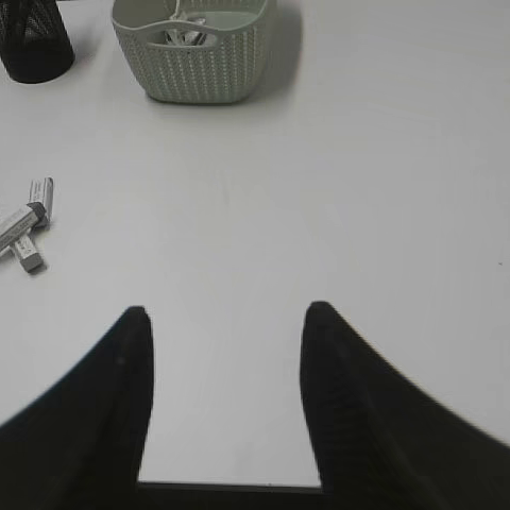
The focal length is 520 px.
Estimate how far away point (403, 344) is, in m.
0.354
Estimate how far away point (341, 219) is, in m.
0.424
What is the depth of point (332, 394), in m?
0.095
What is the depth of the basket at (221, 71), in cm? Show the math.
Physical size: about 13.8 cm
Edges: (123, 52), (268, 52)
Size in pixels = 268 - 123 = 145 px
Depth = focal length * physical size / size in pixels = 520 * 13.8 / 145 = 49.5 cm
